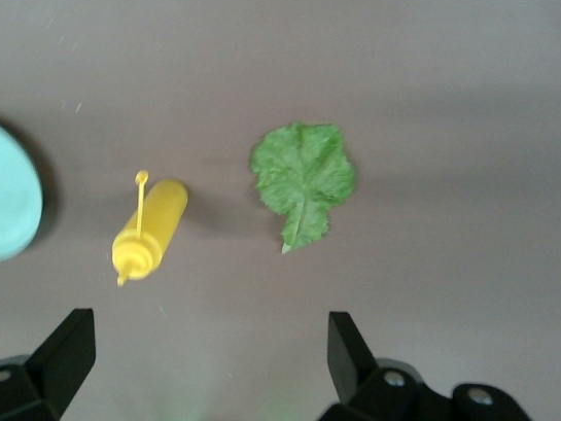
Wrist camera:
If I tell a helper to swap the yellow squeeze bottle at x=141, y=243 with the leaf, in which direction would they carry the leaf across the image, right or left?

left

Suppose I rotate this shot 90° counterclockwise to make it portrait. Will the leaf sit higher or lower in the frame than the yellow squeeze bottle at x=141, y=243?

higher

